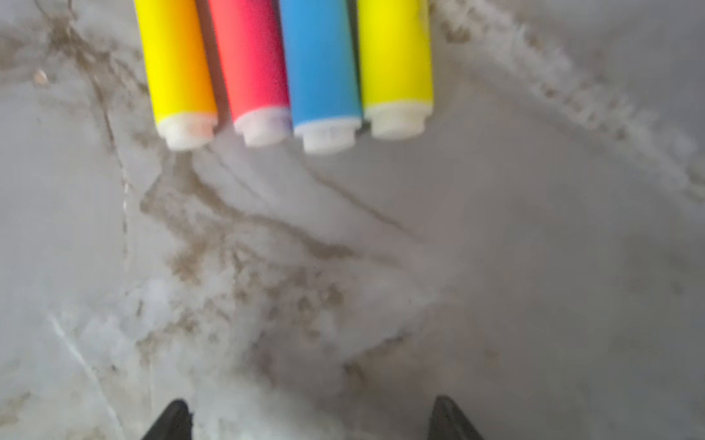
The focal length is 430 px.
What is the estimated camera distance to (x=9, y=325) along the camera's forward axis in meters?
0.126

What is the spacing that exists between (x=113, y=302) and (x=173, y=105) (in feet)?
0.189

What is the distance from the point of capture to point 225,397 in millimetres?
114

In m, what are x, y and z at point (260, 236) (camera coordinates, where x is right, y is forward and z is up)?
(-0.024, 0.110, -0.004)

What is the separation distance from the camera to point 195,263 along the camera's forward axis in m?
0.114

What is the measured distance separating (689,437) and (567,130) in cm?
6.1

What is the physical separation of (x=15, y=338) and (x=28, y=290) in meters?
0.015

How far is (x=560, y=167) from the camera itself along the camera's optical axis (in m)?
0.098

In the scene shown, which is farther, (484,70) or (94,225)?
(94,225)

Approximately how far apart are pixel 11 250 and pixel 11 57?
56mm

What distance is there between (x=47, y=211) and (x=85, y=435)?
2.42 inches

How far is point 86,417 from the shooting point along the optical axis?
0.401 ft

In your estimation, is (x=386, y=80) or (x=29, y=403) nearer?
(x=386, y=80)

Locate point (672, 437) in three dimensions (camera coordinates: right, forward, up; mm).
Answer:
(63, 98, -40)

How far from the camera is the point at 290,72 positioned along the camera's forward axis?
9.4 cm

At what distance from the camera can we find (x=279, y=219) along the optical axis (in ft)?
0.359

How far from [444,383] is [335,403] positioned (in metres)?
0.026

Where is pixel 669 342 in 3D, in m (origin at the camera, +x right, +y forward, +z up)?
(0.063, 0.096, -0.022)

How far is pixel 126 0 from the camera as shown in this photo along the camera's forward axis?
11.4 cm

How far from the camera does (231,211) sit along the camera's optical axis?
11.2 cm

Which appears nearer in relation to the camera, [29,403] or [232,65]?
[232,65]
